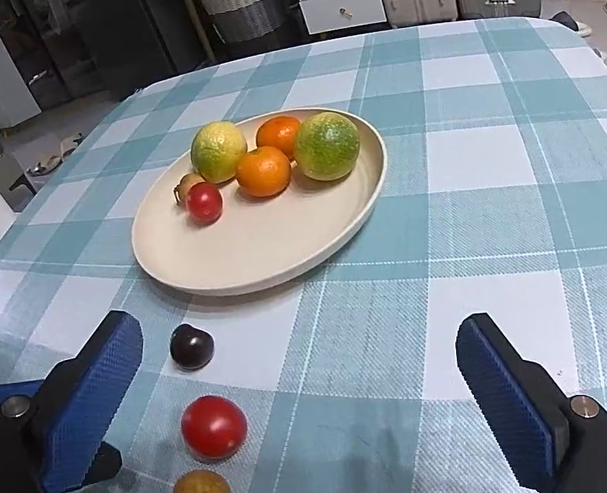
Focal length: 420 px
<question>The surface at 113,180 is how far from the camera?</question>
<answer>The depth of the surface at 113,180 is 0.454 meters.</answer>
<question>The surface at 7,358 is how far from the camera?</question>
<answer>The depth of the surface at 7,358 is 0.298 meters.</answer>
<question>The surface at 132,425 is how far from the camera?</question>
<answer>The depth of the surface at 132,425 is 0.227 meters.</answer>
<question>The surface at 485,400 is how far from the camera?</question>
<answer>The depth of the surface at 485,400 is 0.092 meters.</answer>
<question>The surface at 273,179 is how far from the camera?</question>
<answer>The depth of the surface at 273,179 is 0.321 meters.</answer>
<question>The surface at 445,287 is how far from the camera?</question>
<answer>The depth of the surface at 445,287 is 0.235 meters.</answer>
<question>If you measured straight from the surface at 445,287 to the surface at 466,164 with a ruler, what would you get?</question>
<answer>The straight-line distance between the surface at 445,287 and the surface at 466,164 is 0.116 meters.</answer>
